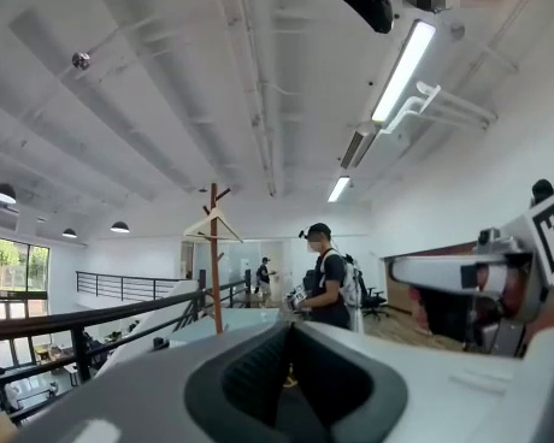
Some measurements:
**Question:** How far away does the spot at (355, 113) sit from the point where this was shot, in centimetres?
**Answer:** Roughly 243.1 cm

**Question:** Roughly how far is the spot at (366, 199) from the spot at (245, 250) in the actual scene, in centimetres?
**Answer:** Roughly 415.0 cm

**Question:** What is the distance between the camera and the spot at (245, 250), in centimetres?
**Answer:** Roughly 580.4 cm

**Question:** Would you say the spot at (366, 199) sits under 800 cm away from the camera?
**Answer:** Yes

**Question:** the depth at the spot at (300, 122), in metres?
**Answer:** Roughly 2.745 m

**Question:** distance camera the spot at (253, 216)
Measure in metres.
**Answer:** Roughly 5.453 m

